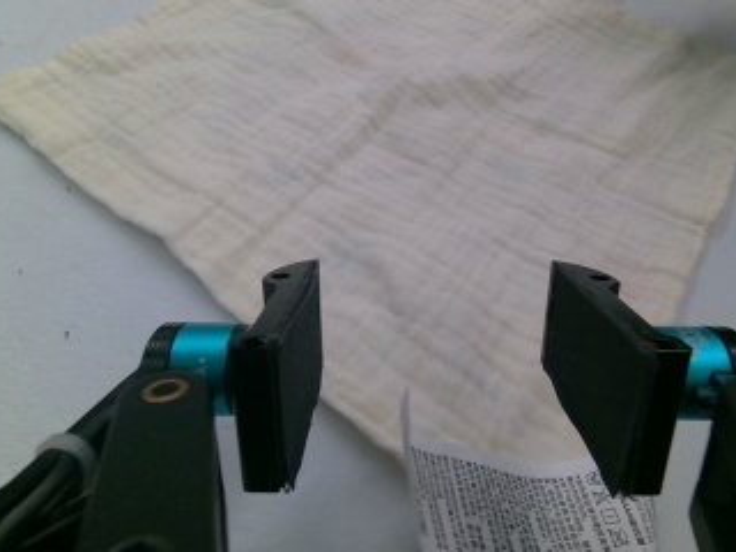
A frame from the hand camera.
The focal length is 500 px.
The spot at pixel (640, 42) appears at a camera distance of 11 in.
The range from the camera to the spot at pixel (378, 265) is 7 in.
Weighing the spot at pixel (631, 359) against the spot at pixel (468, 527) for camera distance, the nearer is the spot at pixel (631, 359).
